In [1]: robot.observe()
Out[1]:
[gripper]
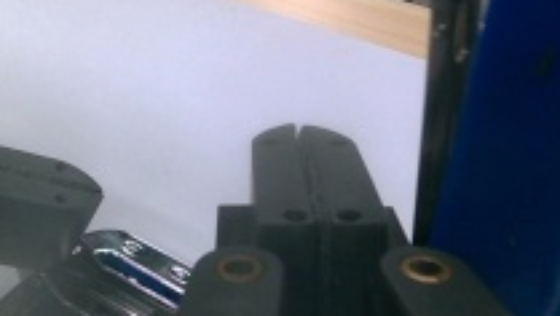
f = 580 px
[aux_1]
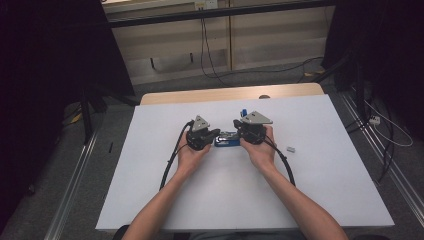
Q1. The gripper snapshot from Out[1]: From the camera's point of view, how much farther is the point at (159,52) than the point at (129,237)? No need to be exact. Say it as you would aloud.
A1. eleven centimetres

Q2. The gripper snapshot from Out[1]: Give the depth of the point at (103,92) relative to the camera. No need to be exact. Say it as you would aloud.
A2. twenty-five centimetres

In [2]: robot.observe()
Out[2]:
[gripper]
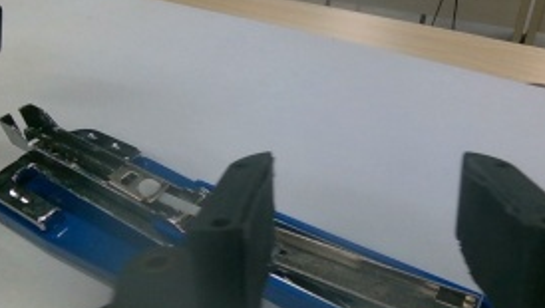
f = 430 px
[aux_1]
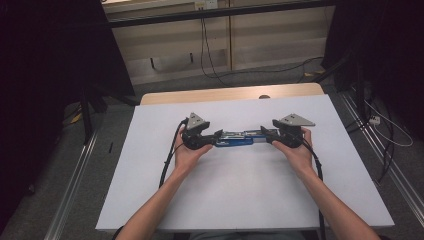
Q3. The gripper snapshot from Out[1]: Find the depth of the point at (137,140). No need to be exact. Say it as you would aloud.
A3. twenty-three centimetres

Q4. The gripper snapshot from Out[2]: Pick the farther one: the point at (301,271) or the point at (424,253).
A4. the point at (424,253)

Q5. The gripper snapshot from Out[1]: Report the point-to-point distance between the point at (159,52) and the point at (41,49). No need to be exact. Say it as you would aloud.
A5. six centimetres

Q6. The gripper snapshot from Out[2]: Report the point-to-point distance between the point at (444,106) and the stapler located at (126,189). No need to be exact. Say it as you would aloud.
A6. seventeen centimetres

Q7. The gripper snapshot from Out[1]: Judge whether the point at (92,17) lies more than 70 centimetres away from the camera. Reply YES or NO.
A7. NO

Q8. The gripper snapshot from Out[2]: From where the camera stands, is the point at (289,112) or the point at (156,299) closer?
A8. the point at (156,299)

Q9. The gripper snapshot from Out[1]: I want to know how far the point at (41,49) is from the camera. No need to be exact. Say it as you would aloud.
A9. twenty-eight centimetres

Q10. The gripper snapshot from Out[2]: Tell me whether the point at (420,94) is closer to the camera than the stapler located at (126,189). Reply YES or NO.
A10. NO

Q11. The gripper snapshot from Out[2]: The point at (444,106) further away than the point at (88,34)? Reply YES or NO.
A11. NO

